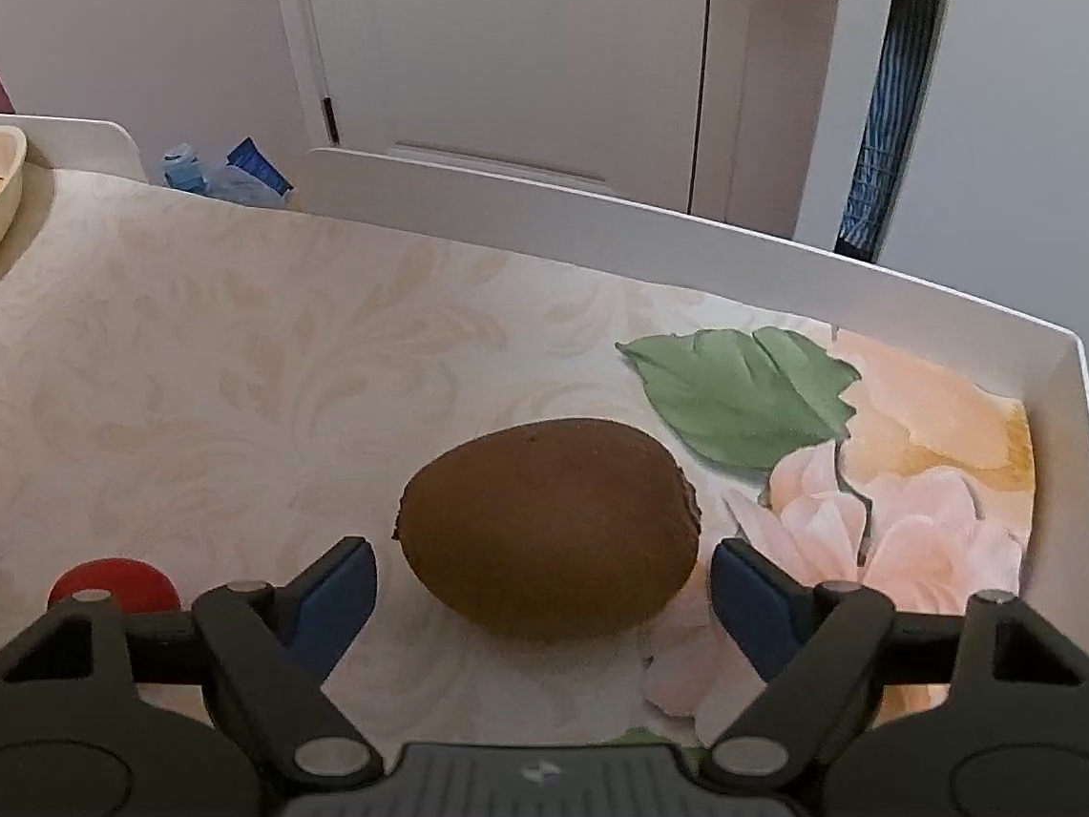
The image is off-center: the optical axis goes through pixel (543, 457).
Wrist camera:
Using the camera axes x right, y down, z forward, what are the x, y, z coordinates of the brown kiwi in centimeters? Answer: (0.3, 2.9, 14.2)
